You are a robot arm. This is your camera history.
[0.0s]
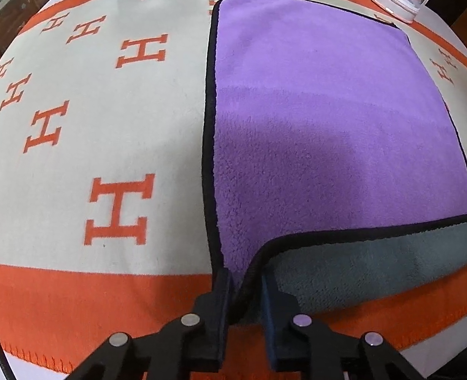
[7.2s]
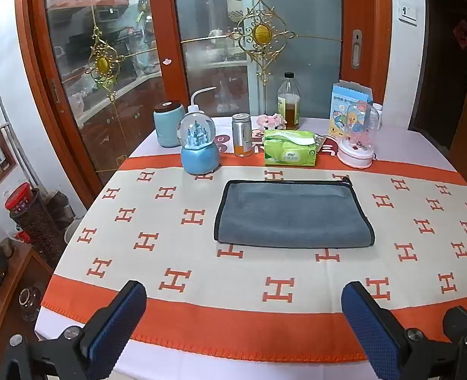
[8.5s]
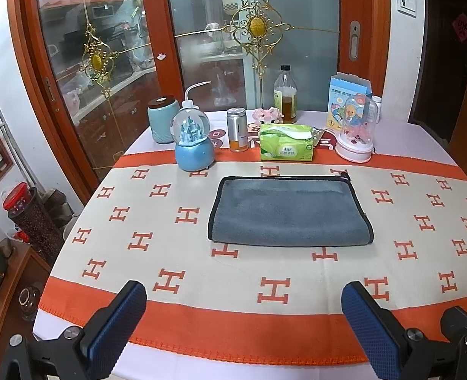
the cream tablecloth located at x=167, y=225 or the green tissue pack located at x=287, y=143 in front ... cream tablecloth
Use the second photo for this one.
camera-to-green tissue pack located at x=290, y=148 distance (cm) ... 56.9
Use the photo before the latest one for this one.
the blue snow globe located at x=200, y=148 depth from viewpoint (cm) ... 56.6
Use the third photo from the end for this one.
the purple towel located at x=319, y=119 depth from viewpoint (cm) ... 16.0
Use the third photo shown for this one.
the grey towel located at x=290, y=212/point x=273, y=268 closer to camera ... point x=273, y=268
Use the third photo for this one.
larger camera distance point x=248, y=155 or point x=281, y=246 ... point x=248, y=155
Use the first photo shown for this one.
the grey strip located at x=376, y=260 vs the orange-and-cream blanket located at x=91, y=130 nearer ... grey strip
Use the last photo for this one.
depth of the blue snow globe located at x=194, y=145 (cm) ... 55.1
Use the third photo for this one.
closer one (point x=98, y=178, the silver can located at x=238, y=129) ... silver can located at x=238, y=129
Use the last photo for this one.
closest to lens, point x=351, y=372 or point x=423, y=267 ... point x=351, y=372
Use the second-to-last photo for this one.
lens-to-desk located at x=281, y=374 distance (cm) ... 23.6
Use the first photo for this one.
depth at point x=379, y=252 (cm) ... 13.3
